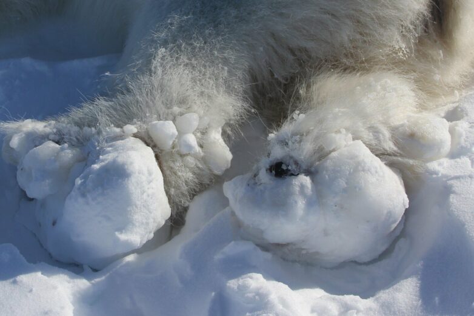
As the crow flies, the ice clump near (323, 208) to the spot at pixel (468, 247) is 80 mm.
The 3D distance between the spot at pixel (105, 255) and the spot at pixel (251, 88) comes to 147 mm.
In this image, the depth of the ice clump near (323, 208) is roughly 442 mm.
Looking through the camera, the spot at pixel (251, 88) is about 517 mm away.
